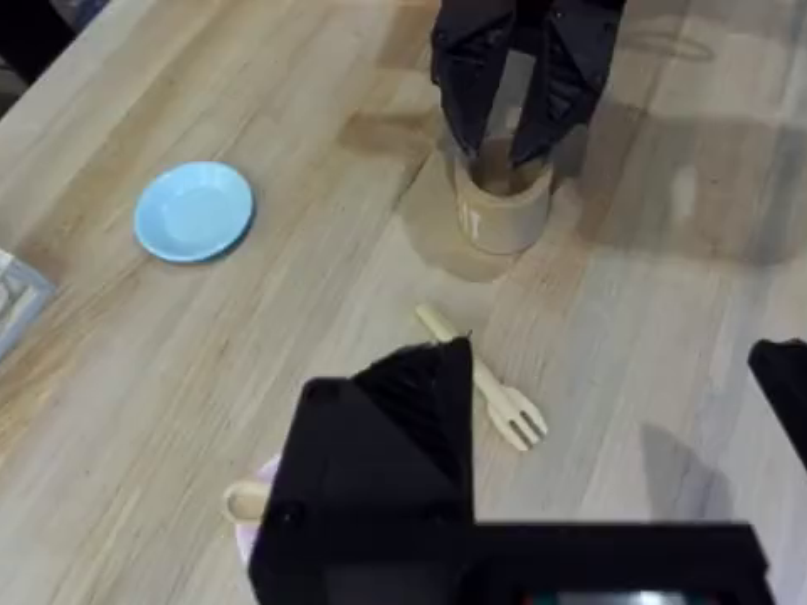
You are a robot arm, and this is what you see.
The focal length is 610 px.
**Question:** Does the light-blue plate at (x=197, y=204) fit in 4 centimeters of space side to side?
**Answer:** no

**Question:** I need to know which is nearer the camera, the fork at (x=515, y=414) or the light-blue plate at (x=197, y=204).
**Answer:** the fork

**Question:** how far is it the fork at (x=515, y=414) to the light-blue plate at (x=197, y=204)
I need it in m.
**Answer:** 0.262 meters

